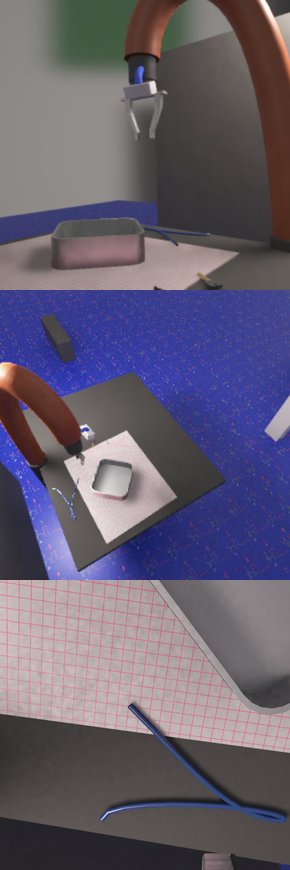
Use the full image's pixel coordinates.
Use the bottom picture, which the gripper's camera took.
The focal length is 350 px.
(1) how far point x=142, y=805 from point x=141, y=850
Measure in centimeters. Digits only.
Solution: 41.6
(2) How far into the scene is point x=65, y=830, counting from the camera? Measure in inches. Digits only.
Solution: 28.6
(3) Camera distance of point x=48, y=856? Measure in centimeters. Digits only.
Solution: 64.8
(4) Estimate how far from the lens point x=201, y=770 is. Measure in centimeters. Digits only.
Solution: 32.2
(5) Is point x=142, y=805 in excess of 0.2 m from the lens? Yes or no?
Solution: yes
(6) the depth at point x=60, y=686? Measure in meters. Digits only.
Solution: 0.301
